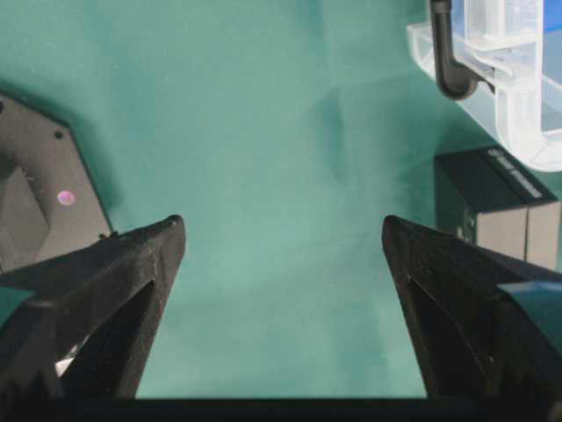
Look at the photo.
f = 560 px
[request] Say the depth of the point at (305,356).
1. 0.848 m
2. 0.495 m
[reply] 2.
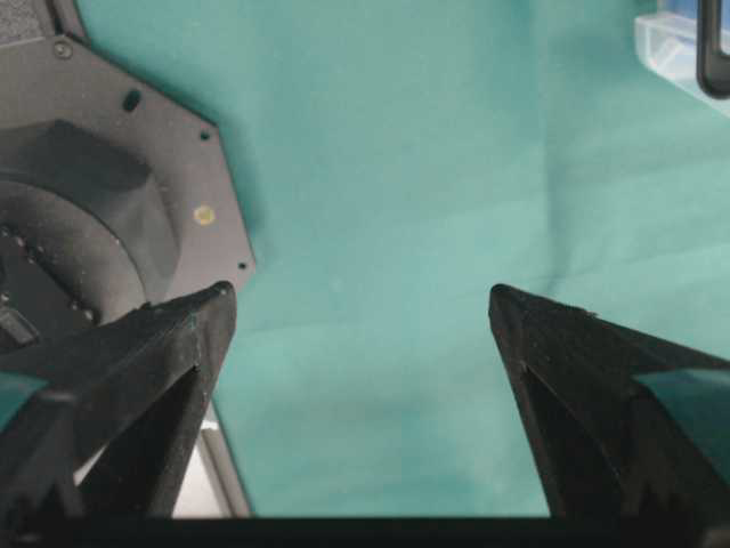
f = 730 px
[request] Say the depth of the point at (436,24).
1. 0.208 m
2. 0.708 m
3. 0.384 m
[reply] 3.
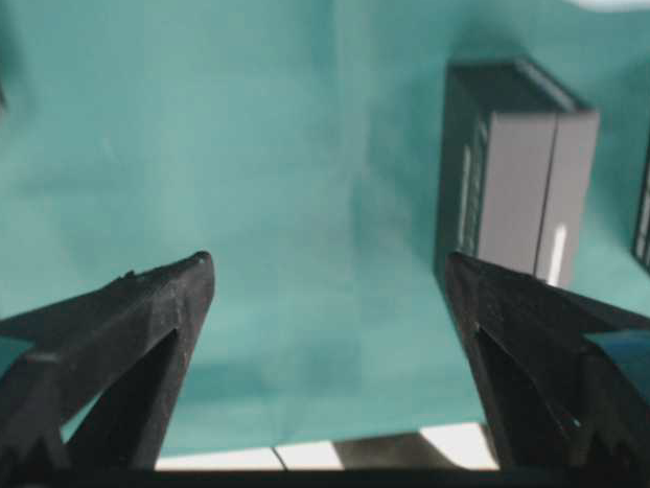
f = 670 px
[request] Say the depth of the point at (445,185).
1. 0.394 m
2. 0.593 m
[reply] 1.
